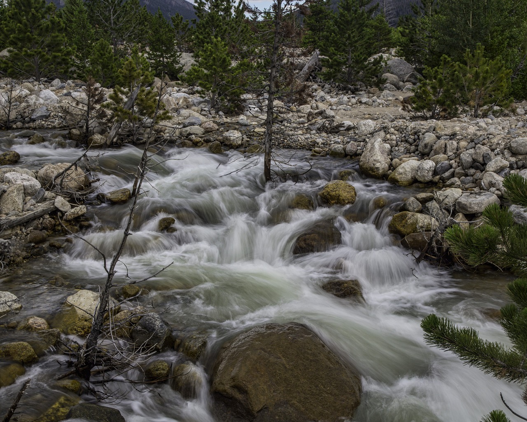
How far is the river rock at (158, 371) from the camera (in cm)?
481.6
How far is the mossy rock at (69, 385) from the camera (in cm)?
419.5
